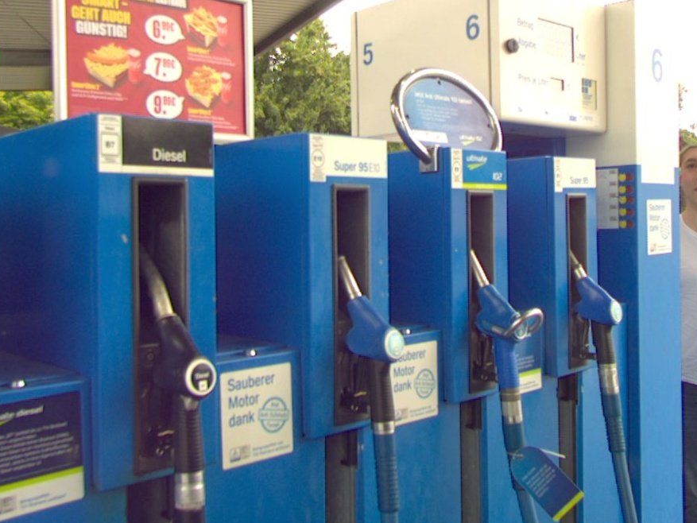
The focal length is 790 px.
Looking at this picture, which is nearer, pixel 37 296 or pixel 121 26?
pixel 121 26

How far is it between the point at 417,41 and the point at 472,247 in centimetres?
58

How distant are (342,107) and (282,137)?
0.14m

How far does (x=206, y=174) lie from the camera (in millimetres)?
1181

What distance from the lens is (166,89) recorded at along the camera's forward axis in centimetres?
155

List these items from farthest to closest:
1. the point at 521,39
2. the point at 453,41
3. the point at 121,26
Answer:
the point at 453,41 > the point at 521,39 > the point at 121,26

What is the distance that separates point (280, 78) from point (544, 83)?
2.01 ft

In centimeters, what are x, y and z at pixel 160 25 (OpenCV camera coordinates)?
(-34, -41, 138)

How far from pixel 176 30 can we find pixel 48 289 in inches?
46.9

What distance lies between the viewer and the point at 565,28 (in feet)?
5.81

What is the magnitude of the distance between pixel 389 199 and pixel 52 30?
2.99ft

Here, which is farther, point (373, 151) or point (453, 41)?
point (453, 41)

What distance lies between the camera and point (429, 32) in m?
2.00

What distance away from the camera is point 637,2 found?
7.01 feet

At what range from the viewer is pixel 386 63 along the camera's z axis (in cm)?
222

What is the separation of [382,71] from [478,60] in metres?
0.34

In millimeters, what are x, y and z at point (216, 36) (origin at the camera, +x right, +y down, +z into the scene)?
(-276, -452, 1622)

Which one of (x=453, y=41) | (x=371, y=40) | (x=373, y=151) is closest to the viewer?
(x=373, y=151)

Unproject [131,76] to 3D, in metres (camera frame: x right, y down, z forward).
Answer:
(-0.39, -0.32, 1.40)

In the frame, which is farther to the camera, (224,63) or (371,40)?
(371,40)

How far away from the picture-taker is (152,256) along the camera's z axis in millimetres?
1814

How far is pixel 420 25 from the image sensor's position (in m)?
2.04

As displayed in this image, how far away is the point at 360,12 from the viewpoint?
225cm
